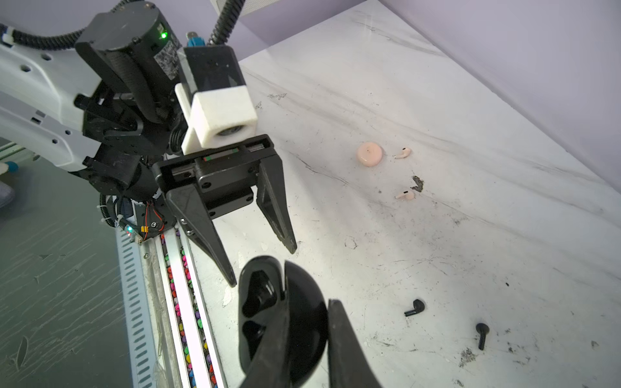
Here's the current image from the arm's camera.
the pink charging case located at (369, 154) width, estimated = 4.8 cm
the pink charging case located at (369, 154)–the open black charging case located at (295, 319) distance = 38.4 cm
range to the pink charging case located at (369, 154) = 42.9 cm
depth of the open black charging case located at (295, 319) = 8.6 cm
